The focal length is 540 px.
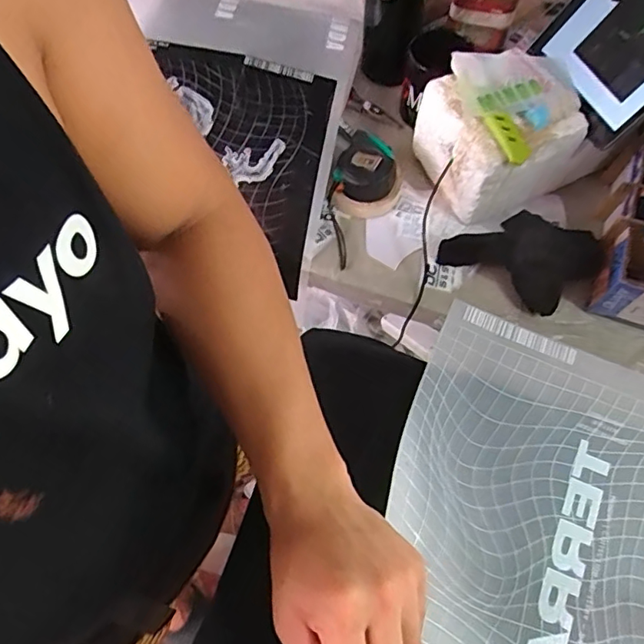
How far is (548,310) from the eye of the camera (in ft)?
2.015

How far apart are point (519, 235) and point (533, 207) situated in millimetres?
99

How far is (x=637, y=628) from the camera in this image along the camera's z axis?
37.6 cm

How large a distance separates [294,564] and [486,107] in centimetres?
52.2

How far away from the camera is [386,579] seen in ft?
0.908

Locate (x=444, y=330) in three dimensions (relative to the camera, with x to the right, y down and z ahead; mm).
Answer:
(108, 8, 477)

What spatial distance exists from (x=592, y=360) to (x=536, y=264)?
177 mm

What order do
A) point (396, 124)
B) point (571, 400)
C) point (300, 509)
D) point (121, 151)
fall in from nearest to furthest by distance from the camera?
point (121, 151) → point (300, 509) → point (571, 400) → point (396, 124)

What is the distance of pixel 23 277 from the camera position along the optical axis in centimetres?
20.2

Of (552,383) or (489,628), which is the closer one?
(489,628)

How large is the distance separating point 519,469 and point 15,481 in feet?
1.148

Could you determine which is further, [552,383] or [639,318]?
[639,318]

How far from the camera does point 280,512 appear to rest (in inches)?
12.69

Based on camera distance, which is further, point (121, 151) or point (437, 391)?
point (437, 391)

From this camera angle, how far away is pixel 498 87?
624 mm

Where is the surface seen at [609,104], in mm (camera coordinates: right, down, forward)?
(318, -240, 609)

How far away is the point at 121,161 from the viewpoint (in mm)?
275

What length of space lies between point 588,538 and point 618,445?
0.265 ft

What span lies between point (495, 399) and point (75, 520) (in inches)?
12.75

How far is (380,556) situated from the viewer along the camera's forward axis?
0.293 meters

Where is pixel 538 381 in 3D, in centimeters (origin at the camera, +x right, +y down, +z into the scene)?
(18.3, 5.1, 45.6)

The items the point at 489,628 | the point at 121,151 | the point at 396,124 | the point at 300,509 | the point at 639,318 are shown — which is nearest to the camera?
the point at 121,151

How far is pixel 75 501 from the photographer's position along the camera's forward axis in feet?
0.914
